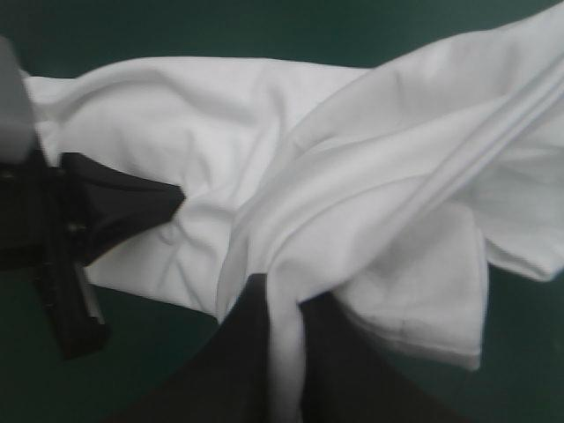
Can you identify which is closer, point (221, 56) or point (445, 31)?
point (445, 31)

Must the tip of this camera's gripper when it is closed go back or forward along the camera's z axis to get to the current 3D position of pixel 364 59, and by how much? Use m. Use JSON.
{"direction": "forward", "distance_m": 0.126}

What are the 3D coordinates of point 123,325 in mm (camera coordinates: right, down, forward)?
(-113, 97, 316)

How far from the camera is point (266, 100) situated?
263mm

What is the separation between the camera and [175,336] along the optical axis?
297 millimetres

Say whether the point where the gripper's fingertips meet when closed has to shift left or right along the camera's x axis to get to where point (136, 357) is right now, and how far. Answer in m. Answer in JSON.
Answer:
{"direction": "left", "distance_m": 0.104}

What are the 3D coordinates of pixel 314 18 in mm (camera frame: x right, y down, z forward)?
(20, -104, 263)

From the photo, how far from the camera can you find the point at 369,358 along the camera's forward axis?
79 millimetres

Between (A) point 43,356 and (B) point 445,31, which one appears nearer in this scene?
(B) point 445,31

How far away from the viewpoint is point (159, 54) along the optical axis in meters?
0.316

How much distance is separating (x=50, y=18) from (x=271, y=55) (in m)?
0.221

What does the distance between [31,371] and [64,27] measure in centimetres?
28.3

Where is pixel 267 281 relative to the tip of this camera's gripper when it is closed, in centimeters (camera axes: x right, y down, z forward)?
(-0.5, -0.9, -1.2)

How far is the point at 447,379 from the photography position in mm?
224

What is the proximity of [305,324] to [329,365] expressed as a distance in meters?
0.017

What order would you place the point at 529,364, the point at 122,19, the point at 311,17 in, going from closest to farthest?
the point at 529,364, the point at 311,17, the point at 122,19

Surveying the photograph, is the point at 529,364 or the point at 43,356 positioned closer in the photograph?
the point at 529,364

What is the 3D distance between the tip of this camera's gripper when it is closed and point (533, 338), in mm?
152

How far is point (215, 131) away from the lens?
27.5 centimetres

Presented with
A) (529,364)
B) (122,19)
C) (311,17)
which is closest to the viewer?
(529,364)

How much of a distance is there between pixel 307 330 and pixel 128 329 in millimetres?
261

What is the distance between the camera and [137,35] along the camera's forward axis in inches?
12.81

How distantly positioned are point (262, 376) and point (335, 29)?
0.223 meters

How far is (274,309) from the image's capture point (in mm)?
97

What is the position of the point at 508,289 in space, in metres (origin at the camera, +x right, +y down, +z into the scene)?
(0.111, 0.048, 0.215)

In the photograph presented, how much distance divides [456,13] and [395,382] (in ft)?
0.699

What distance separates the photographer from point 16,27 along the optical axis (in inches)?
15.43
